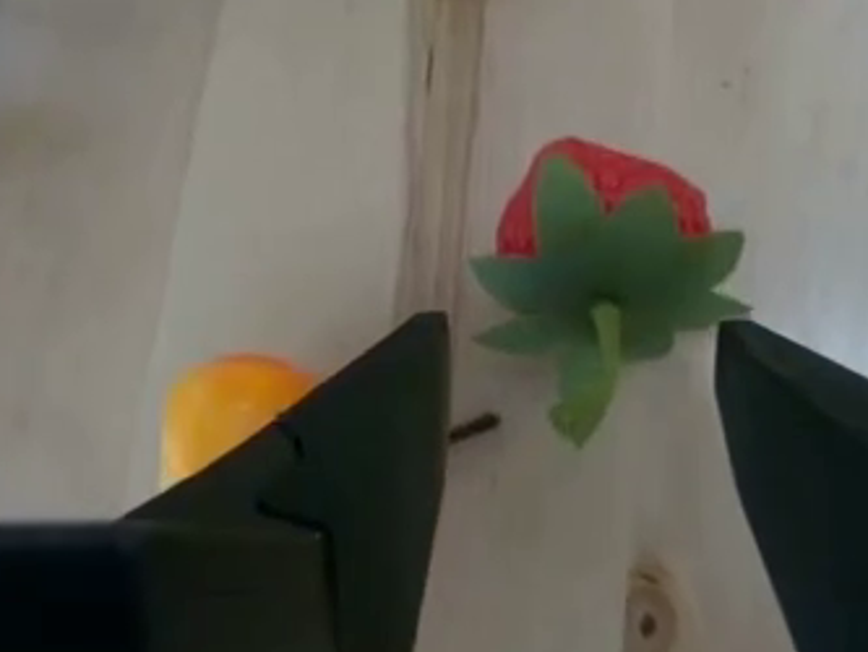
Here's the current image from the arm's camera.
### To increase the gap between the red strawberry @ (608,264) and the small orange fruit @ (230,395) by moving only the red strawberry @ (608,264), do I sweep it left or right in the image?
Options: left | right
right

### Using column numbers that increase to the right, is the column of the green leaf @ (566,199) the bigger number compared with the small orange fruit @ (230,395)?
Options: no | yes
yes

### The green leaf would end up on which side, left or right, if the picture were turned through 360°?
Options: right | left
right

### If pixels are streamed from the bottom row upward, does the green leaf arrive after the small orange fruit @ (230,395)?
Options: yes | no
yes

